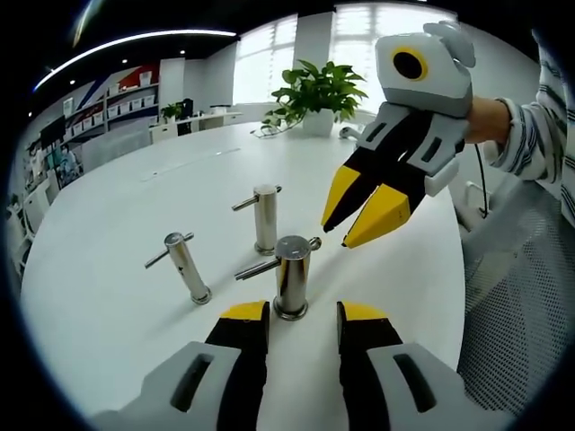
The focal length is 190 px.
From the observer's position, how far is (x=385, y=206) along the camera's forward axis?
0.10m

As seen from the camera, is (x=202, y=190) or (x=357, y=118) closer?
(x=202, y=190)

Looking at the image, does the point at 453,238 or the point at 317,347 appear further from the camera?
the point at 453,238

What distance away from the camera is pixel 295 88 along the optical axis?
716 millimetres

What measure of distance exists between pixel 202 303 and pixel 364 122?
246.2 centimetres

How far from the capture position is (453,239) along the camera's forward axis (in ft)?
0.73

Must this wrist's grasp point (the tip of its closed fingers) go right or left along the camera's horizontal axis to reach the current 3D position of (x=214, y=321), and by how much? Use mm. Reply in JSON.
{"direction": "left", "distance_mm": 67}

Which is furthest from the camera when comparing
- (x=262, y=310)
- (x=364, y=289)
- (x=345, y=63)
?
(x=345, y=63)

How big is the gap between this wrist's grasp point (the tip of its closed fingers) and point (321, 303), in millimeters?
30

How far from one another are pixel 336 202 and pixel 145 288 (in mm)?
183

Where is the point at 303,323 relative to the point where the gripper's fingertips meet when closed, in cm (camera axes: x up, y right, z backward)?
(-1.8, -0.1, -1.0)

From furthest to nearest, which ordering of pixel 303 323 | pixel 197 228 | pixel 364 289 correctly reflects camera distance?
pixel 197 228, pixel 364 289, pixel 303 323

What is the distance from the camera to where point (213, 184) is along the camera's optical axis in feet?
1.01

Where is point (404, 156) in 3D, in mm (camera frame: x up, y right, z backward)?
(43, 72, -111)

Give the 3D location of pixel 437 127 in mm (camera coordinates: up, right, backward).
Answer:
(67, 101, -100)

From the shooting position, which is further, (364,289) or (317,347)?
(364,289)

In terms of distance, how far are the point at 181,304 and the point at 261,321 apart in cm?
8.9

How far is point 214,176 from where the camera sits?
0.34 meters

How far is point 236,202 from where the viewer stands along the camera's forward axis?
261 millimetres

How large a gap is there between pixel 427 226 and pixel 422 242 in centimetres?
5.0

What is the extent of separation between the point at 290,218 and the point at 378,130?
0.15 metres

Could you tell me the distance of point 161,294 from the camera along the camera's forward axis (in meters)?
0.13

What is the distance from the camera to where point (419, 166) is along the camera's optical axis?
0.328 ft

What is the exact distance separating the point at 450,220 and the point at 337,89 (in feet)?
2.11

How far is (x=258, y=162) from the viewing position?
1.361 ft

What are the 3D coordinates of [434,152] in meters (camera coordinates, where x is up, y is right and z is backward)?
(0.046, 0.092, -0.101)

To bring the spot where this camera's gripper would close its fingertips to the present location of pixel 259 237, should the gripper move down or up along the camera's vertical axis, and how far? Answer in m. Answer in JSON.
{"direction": "up", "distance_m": 0.042}
